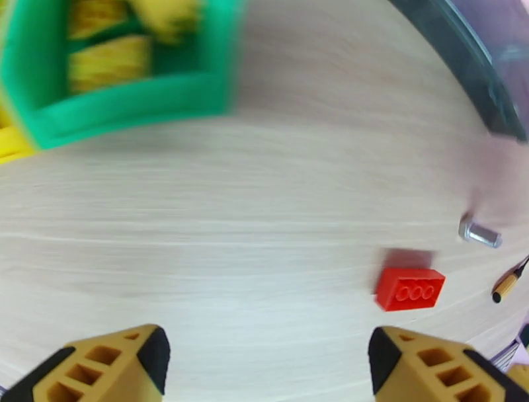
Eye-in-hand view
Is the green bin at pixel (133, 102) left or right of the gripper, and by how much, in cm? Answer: Looks like 7 centimeters left.
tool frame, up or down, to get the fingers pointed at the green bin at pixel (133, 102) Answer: Move up.
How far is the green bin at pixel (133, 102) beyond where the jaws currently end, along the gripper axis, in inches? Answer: Around 3 inches to go.
